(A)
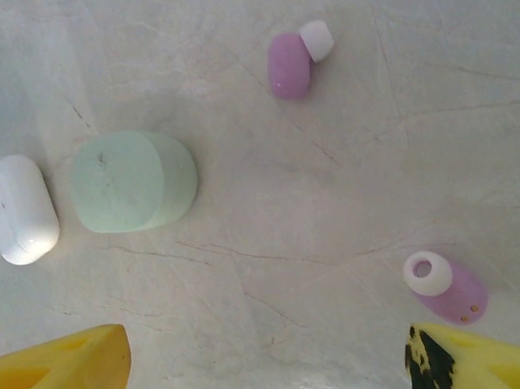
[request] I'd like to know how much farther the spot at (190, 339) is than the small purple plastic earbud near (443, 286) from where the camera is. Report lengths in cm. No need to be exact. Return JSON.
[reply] {"result_cm": 6}
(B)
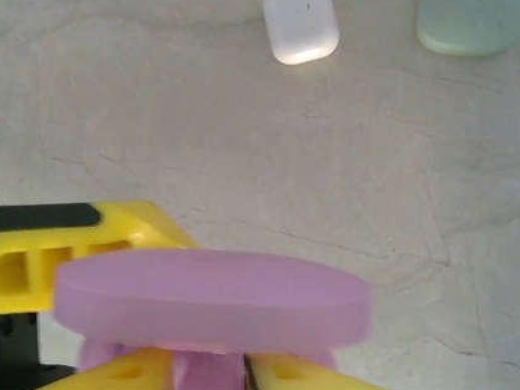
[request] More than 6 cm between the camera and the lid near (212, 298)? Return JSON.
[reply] {"result": true}
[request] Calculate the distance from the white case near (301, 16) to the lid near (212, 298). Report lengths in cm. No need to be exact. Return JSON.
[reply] {"result_cm": 28}
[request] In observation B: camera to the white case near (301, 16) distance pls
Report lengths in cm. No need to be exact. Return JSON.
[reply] {"result_cm": 32}
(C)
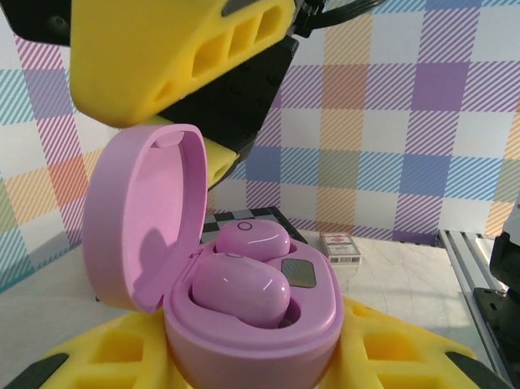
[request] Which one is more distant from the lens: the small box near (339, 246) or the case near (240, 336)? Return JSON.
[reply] {"result": "small box"}
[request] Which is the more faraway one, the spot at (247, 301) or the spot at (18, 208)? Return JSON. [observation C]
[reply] {"result": "spot at (18, 208)"}
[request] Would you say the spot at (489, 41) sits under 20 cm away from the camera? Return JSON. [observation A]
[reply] {"result": true}
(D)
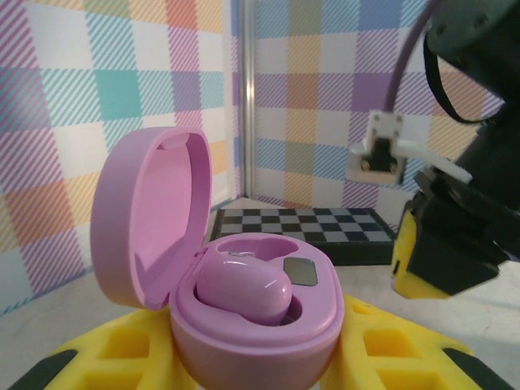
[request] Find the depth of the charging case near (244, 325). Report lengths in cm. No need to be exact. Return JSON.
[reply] {"result_cm": 6}
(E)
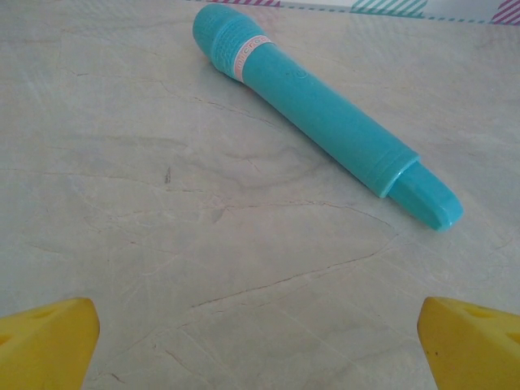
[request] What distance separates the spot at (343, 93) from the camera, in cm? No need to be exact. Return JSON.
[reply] {"result_cm": 26}
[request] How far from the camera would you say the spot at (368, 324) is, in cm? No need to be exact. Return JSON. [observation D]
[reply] {"result_cm": 7}
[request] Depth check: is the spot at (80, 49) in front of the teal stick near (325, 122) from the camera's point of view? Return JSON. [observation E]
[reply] {"result": false}
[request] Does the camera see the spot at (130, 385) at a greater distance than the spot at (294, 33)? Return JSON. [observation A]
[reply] {"result": true}
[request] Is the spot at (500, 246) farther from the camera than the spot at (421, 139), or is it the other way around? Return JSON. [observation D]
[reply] {"result": "spot at (421, 139)"}
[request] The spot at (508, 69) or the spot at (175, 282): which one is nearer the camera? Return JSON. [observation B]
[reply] {"result": "spot at (175, 282)"}
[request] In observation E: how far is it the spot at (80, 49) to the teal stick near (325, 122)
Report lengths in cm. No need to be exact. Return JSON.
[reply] {"result_cm": 23}
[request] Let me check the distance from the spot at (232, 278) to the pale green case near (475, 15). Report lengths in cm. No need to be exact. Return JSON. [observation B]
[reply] {"result_cm": 27}
